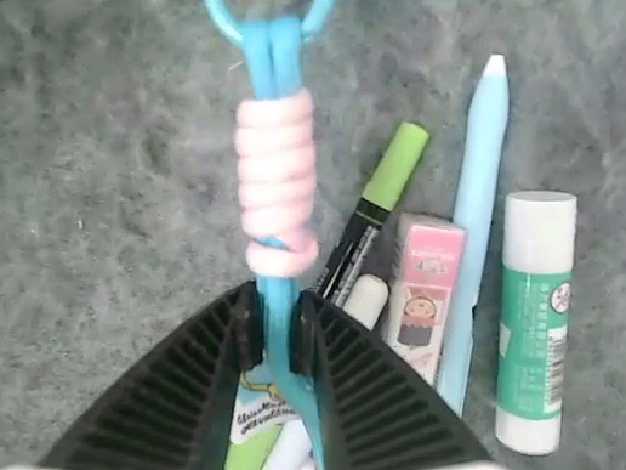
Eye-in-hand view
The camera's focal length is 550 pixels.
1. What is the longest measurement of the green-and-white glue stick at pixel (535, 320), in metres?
0.082
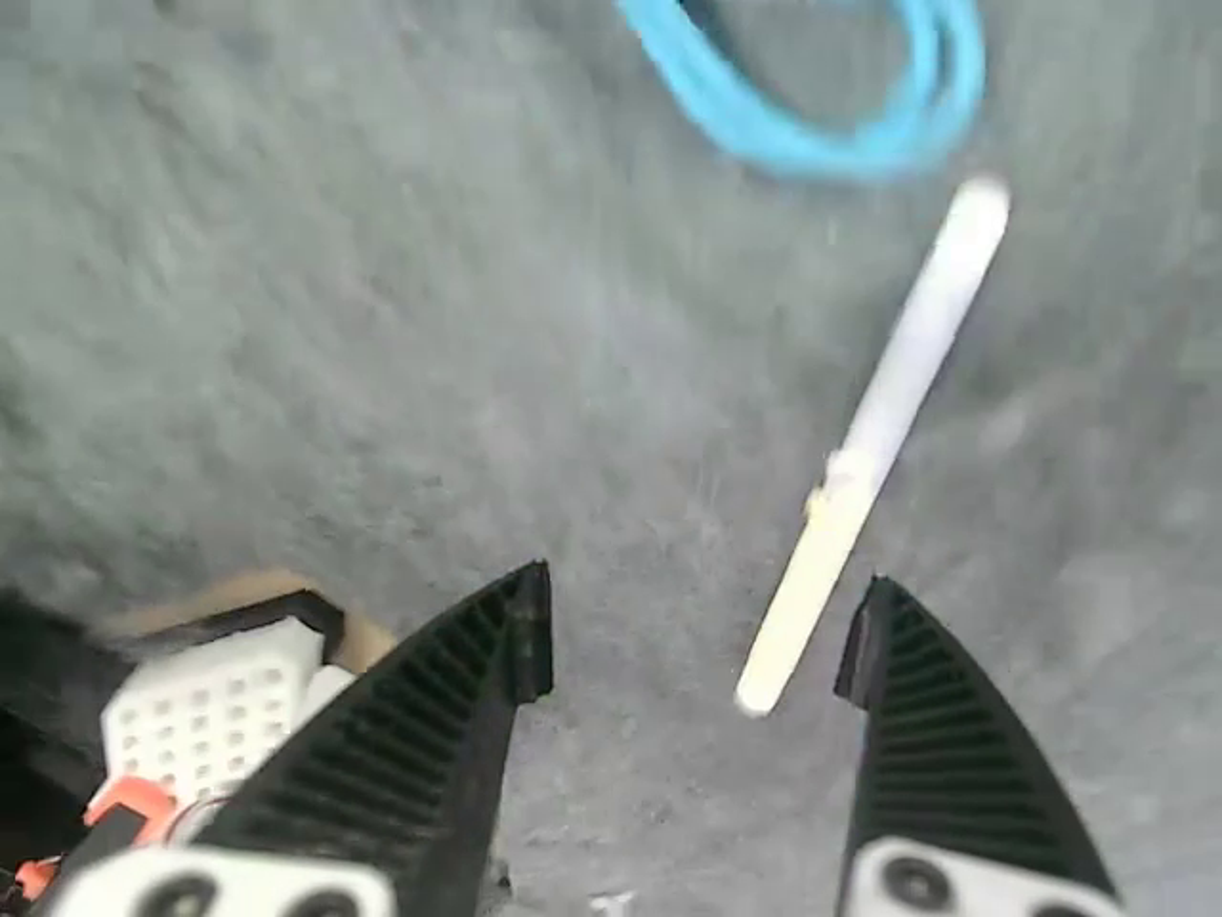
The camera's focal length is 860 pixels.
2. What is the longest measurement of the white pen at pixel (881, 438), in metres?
0.149
